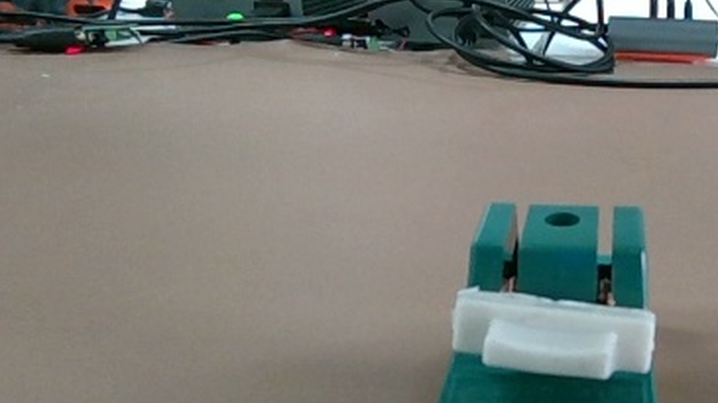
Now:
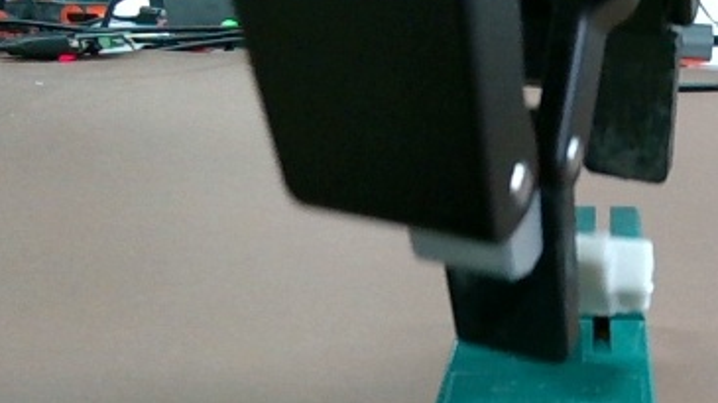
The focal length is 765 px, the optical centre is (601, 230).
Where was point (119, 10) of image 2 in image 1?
[125, 3]
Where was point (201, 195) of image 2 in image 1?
[206, 190]
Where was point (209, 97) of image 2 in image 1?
[215, 90]
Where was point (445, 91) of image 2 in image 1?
moved
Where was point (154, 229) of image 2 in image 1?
[159, 223]
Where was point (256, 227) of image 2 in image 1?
[261, 222]
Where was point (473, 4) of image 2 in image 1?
moved
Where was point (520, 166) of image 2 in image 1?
moved
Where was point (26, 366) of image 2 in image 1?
[31, 360]
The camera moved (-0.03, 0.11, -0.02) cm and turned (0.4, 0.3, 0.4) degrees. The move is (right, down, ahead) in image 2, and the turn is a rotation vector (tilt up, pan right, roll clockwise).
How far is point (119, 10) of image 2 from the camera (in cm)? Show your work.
Match in image 1: (125, 3)
Lens distortion: small
Without the rotation = (125, 3) rotated by (-0.4, -0.3, -0.4) degrees = (119, 11)
Shift in y = 11 - 10 = 1 px, too small to triangulate
Depth ~ 81.7 cm
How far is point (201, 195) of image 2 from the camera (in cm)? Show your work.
Match in image 1: (206, 190)
Lens distortion: small
Without the rotation = (206, 190) rotated by (-0.4, -0.3, -0.4) degrees = (201, 198)
Shift in y = 198 - 195 = 3 px, too small to triangulate
Depth ~ 32.9 cm
